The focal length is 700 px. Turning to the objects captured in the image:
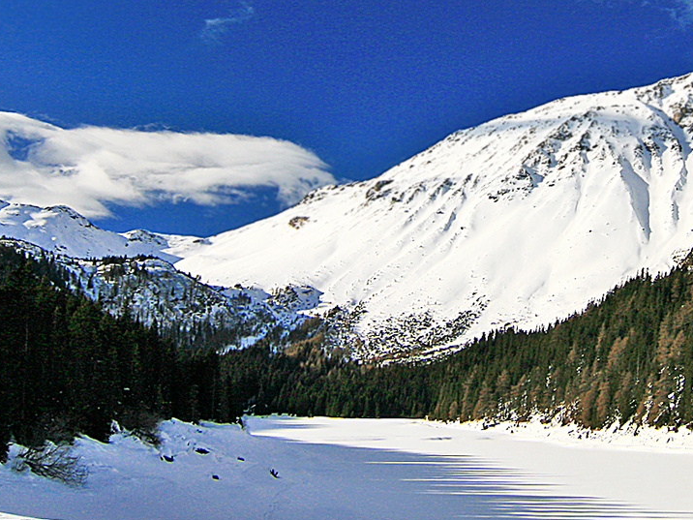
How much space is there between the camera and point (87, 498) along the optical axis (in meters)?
31.3

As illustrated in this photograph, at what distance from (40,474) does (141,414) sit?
23.8 meters

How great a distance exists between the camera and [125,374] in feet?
216

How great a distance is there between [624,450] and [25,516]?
6374cm

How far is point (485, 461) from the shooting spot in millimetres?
66282

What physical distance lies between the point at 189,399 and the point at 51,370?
3570 cm

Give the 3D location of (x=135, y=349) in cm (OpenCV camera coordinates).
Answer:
(-1946, 771, 7143)

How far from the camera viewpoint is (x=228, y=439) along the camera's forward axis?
231ft

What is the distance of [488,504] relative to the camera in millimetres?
36655

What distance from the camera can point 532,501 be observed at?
37815 mm

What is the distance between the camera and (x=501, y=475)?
52.7m

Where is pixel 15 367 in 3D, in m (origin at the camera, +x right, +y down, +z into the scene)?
(-16.55, 5.01, 39.27)

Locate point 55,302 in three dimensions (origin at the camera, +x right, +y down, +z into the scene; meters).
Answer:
(-23.58, 2.84, 62.57)

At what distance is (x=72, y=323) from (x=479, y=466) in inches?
1424

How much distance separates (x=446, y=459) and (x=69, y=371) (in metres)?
34.4

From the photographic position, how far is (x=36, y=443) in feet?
115

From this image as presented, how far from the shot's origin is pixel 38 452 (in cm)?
3421
